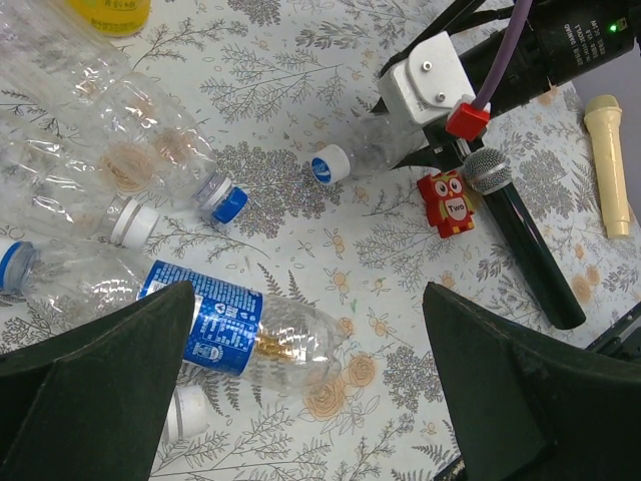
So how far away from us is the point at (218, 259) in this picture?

About 12.4 in from the camera.

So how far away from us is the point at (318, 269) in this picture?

About 13.9 in from the camera.

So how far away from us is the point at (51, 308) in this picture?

About 10.0 in from the camera.

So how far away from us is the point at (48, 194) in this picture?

About 9.9 in from the camera.

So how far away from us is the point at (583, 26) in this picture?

About 9.9 in from the camera.

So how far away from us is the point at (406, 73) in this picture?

About 9.1 in from the camera.

